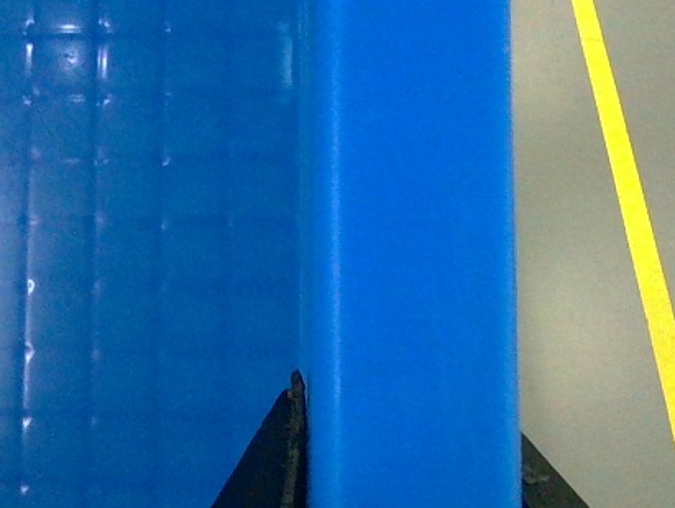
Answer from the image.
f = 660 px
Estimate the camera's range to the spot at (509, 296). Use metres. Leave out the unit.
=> 0.064
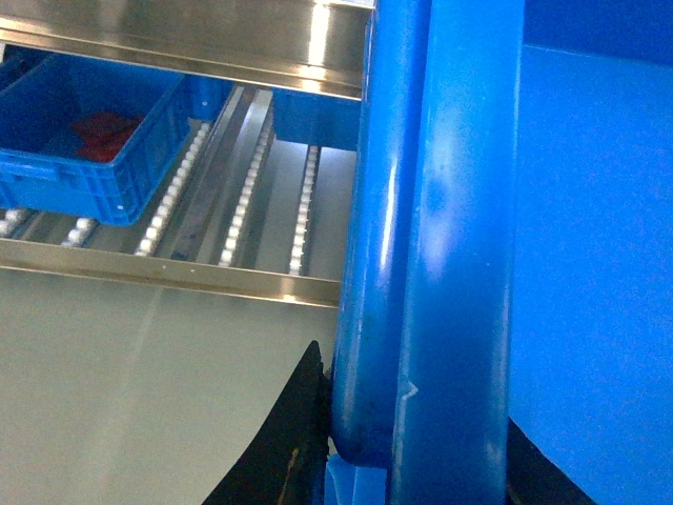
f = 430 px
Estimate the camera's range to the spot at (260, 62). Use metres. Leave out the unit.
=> 0.449
